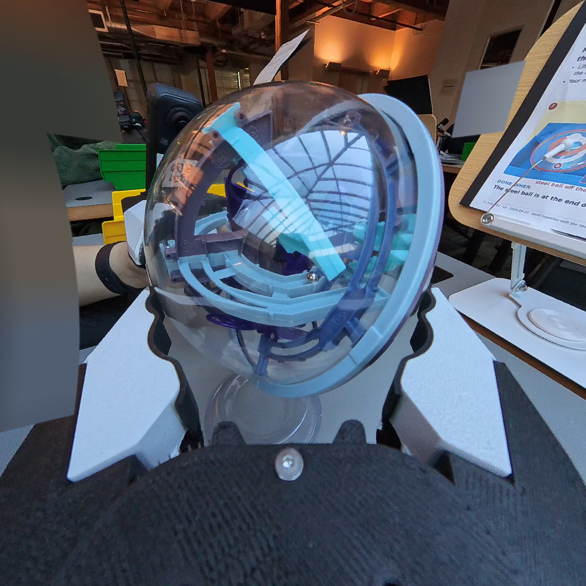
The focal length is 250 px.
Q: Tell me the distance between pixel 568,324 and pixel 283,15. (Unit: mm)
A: 5924 mm
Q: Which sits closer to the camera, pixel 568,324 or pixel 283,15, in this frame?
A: pixel 568,324
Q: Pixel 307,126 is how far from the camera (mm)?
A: 101 mm
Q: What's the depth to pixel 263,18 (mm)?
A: 4980 mm
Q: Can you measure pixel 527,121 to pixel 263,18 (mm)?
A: 7179 mm
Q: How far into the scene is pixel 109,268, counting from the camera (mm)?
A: 253 mm
